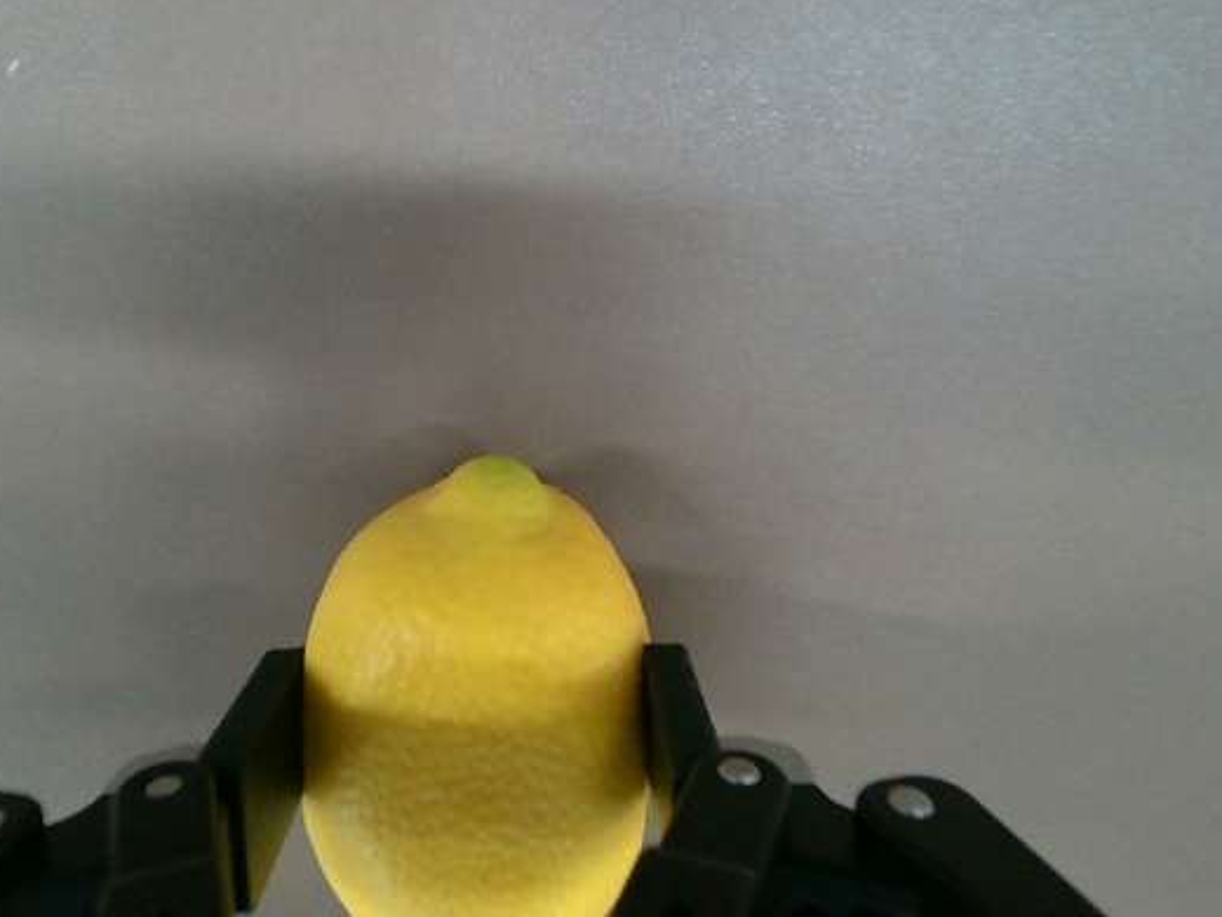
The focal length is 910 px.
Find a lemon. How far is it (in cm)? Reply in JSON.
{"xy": [478, 633], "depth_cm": 13.4}
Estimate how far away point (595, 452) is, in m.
0.180
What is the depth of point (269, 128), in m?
0.173
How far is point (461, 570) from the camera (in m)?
0.139
